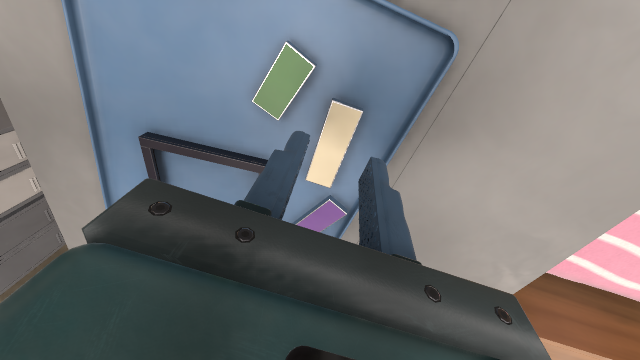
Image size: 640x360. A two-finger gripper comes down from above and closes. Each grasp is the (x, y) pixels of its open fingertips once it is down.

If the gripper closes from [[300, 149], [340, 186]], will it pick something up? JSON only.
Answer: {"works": true}

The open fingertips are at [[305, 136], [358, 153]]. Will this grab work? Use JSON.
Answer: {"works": true}

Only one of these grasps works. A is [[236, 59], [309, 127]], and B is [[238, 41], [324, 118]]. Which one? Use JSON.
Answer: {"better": "A", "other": "blocked"}

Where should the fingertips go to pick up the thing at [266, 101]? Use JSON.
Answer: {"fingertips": [[256, 60], [309, 102]]}

